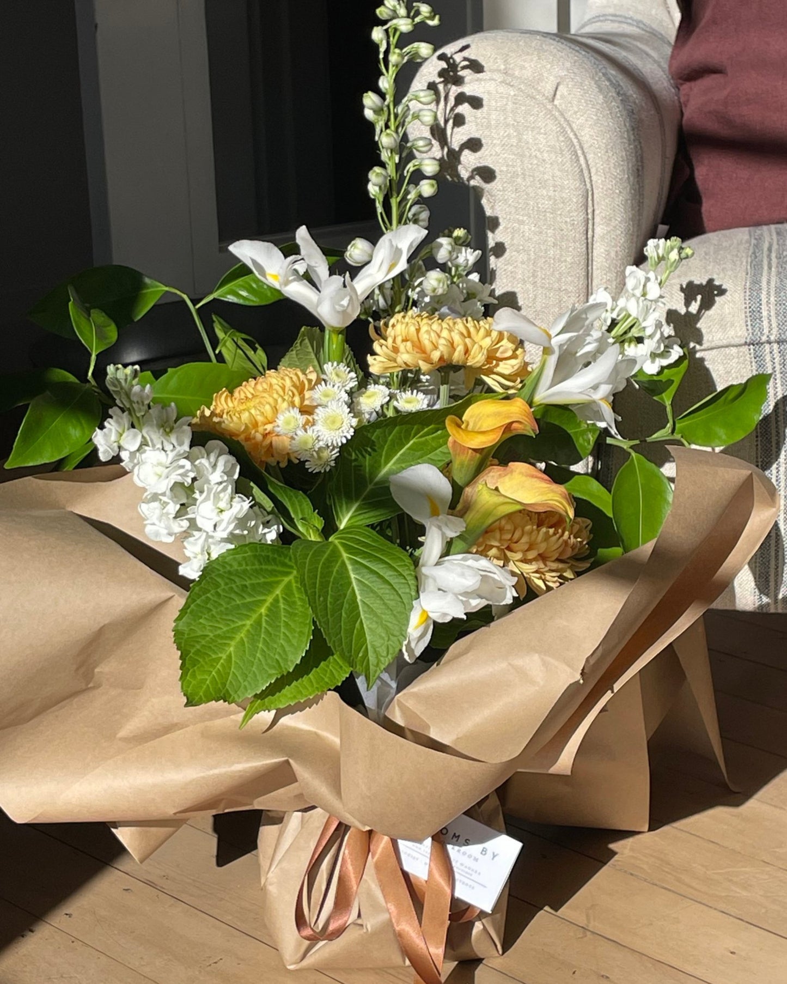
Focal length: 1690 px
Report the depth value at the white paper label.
The estimated depth of the white paper label from the camera is 48.3 inches.
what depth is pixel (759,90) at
The estimated depth of pixel (759,90) from the camera is 64.2 inches.
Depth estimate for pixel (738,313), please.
The z-distance from the camera to pixel (738,313) is 56.9 inches.
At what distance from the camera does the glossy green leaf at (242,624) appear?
Along the camera's viewing axis, the glossy green leaf at (242,624) is 42.7 inches out.
